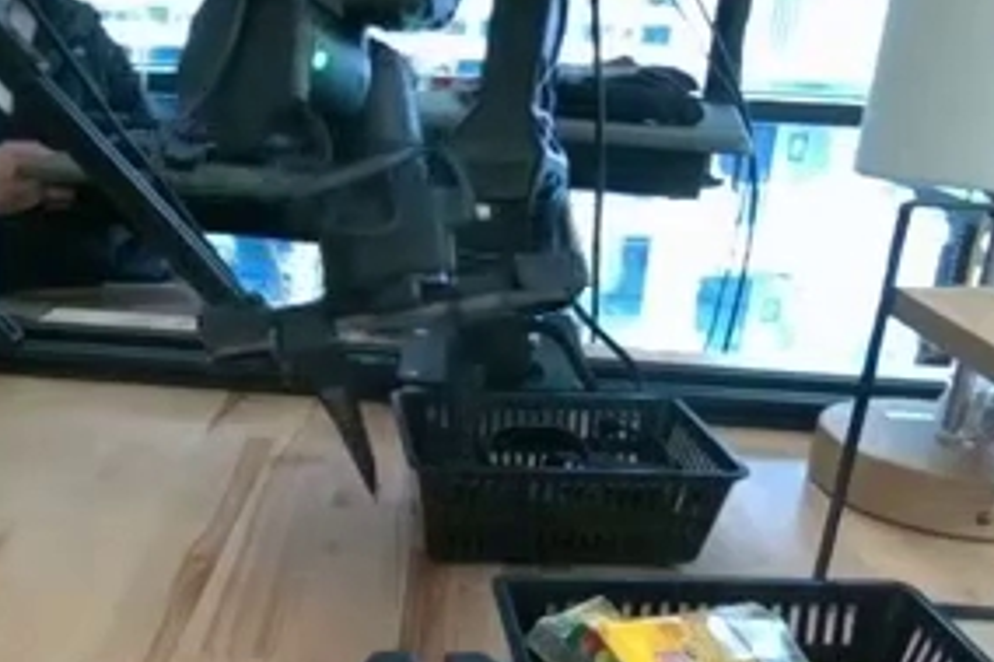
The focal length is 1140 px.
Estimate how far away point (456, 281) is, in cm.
54.2
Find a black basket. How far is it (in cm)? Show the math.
Pixel: (572, 478)
Edges: (419, 475), (738, 482)
Apparent size = sqrt((738 - 419)^2 + (482 - 475)^2) = 319 px
Actual size ≈ 14.4 cm
Depth = focal length * actual size / apparent size = 1140 * 14.4 / 319 = 51.5 cm
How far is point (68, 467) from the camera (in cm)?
62.1
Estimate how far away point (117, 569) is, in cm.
51.4
